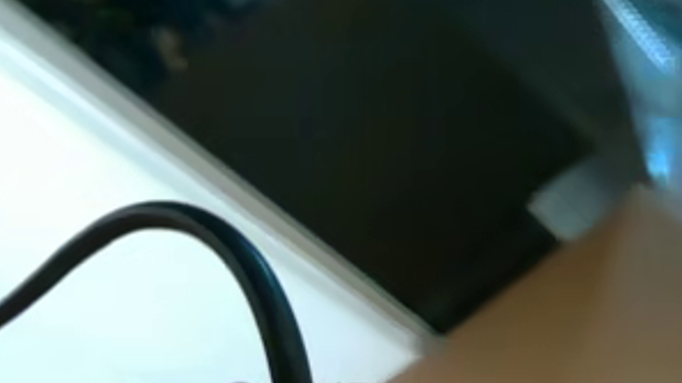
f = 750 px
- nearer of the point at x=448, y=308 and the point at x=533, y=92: The point at x=533, y=92.
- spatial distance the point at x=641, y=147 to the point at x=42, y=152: 92.4 centimetres.
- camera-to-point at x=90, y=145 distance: 59.4 centimetres.
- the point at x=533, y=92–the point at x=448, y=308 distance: 36.2 centimetres.
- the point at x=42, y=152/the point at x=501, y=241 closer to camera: The point at x=42, y=152.
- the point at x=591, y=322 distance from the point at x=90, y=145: 73.5 centimetres.
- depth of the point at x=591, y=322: 104.1 centimetres.
